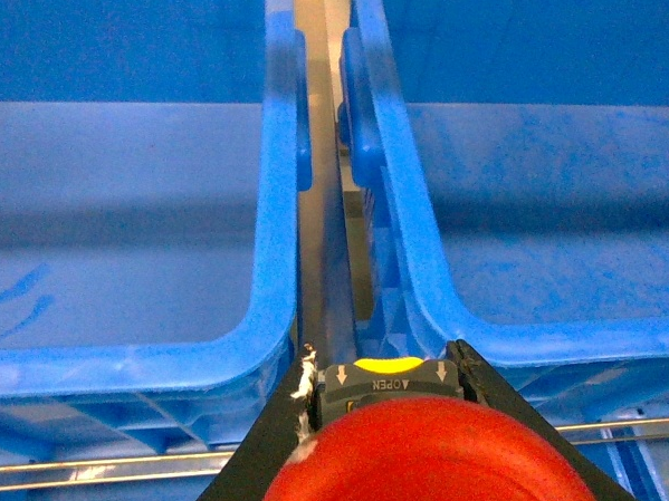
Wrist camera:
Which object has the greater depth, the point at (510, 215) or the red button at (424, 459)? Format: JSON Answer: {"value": "point at (510, 215)"}
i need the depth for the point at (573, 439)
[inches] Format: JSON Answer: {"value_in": 11.0}
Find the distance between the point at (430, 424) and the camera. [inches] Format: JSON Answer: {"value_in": 2.5}
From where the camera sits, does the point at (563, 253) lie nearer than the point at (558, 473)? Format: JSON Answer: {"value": false}
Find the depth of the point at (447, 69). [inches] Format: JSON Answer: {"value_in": 16.4}
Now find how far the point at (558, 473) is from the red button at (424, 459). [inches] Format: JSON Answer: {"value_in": 0.8}
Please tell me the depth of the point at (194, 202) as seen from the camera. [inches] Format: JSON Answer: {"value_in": 14.7}
